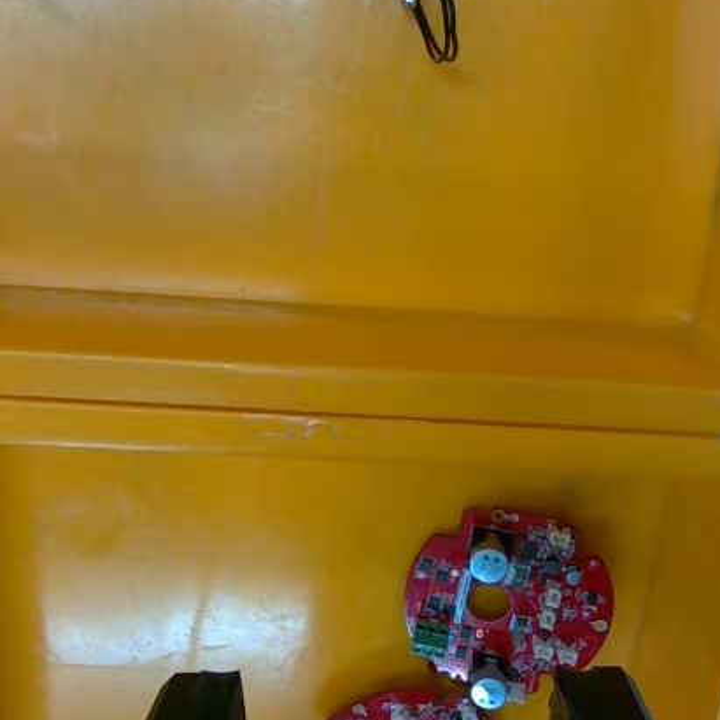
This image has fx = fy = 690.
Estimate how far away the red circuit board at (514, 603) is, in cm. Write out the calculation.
Real size ≈ 9.0 cm
Edge pixels: (415, 565), (604, 637)
Apparent size = √((604 - 415)² + (637 - 565)²) = 202 px
Distance = focal length × real size / apparent size = 690 × 9.0 / 202 = 30.7 cm
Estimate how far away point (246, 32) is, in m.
0.239
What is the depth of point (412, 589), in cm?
30.6
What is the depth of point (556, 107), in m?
0.252
